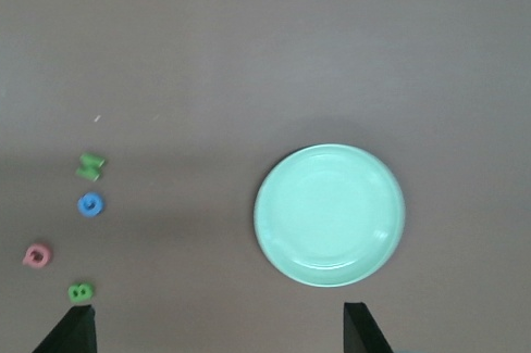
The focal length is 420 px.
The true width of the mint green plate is 200 mm.
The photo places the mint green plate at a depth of 583 mm.
